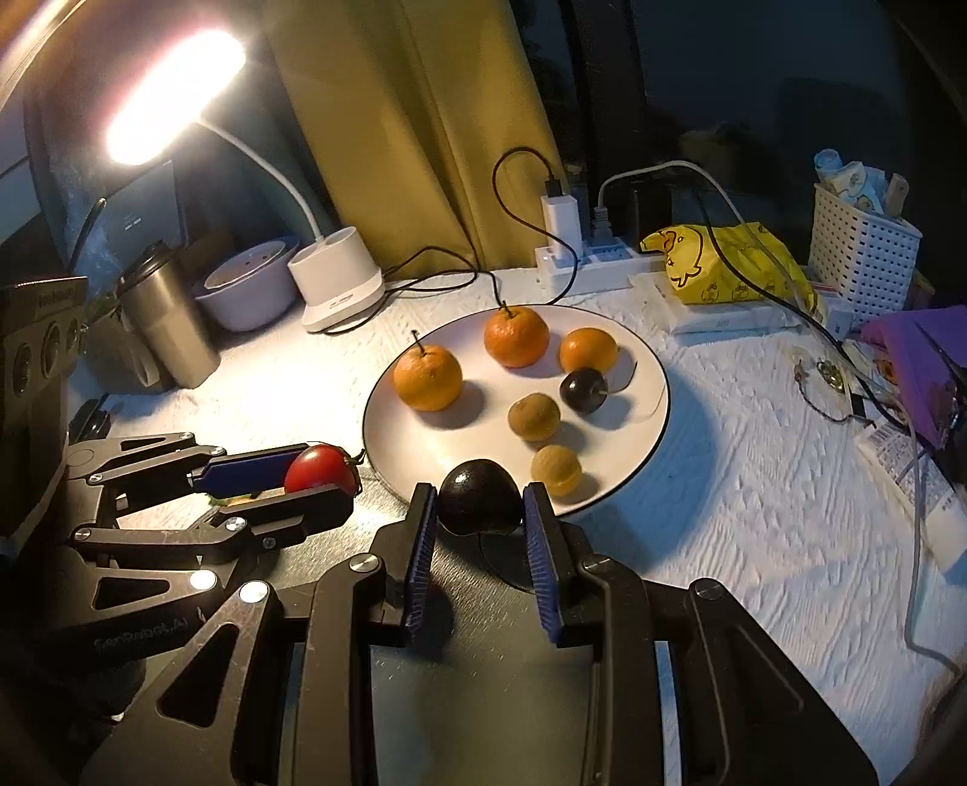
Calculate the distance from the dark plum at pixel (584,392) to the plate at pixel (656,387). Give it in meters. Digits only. 0.043
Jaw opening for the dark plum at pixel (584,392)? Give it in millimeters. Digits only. 26
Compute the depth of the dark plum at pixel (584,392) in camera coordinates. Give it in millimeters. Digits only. 203
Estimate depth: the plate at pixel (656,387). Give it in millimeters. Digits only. 195
